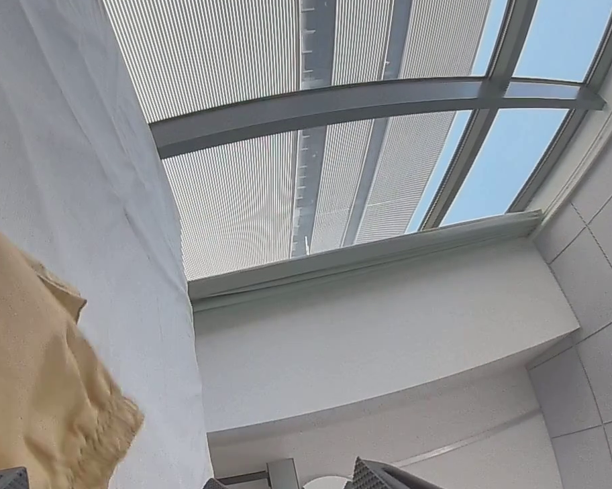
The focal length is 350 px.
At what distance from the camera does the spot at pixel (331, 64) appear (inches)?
Depth: 54.7 inches.

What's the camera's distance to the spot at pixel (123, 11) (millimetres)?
Looks like 892 millimetres.

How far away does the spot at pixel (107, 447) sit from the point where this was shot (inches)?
Looks like 6.5 inches.

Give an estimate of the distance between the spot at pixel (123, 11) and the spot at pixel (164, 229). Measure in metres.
Looks like 0.716 metres.

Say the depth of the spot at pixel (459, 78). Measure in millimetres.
That's 1652 millimetres.

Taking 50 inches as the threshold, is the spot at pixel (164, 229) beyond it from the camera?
No.

